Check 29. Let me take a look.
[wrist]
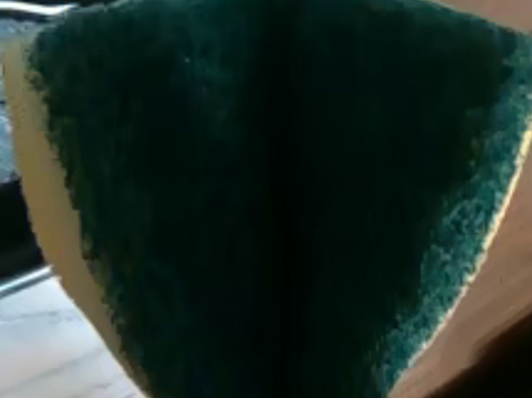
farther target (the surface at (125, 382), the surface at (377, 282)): surface at (125, 382)
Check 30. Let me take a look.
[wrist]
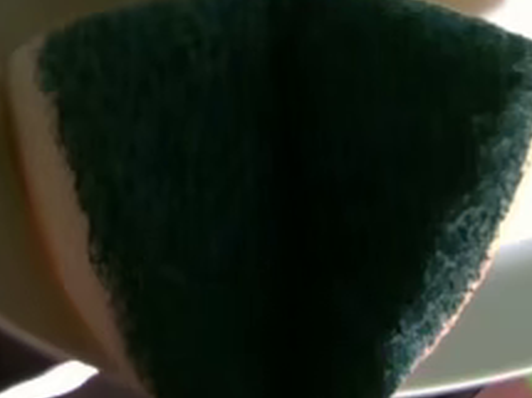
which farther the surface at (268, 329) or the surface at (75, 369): surface at (75, 369)
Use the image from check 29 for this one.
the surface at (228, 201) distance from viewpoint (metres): 0.074
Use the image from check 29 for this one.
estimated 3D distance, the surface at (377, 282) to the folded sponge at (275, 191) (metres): 0.012
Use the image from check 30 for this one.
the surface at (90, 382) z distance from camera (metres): 0.122
